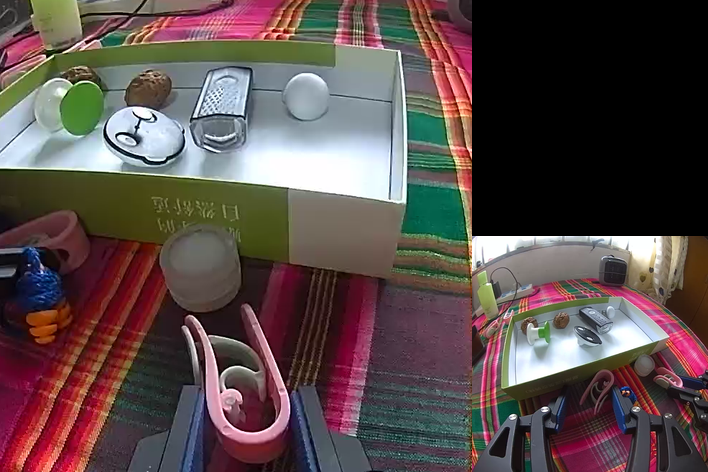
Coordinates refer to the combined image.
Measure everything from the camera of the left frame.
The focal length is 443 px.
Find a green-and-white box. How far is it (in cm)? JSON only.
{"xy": [340, 232], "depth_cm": 14.4}
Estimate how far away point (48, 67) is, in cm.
26.7
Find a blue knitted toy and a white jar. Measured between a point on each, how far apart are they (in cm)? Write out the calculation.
Blue knitted toy: pixel (39, 297), depth ~ 14.4 cm
White jar: pixel (201, 261), depth ~ 14.8 cm
Offset in the image plane ~ 5.9 cm
Depth offset = 14.8 - 14.4 = 0.4 cm
Total distance = sqrt(offset in the image plane**2 + depth offset**2) = sqrt(5.9**2 + 0.4**2) = 5.9 cm
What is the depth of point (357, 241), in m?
0.14
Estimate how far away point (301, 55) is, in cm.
23.3
